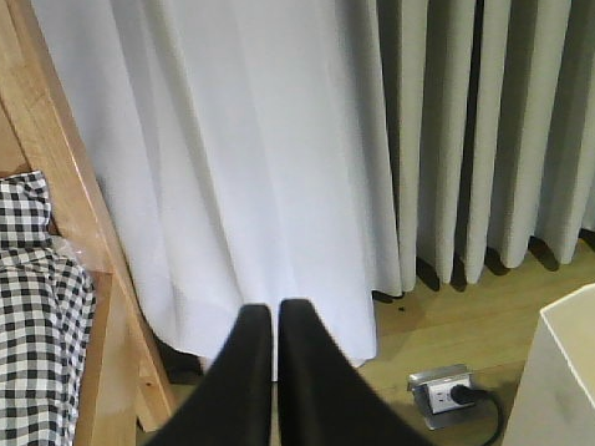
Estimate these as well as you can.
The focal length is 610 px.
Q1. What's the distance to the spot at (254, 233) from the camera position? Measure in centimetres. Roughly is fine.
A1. about 102 cm

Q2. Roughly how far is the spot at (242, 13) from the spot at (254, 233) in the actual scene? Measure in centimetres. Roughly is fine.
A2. about 35 cm

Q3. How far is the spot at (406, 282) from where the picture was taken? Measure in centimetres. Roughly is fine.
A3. about 137 cm

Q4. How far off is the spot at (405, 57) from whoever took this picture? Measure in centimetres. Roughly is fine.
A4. about 105 cm

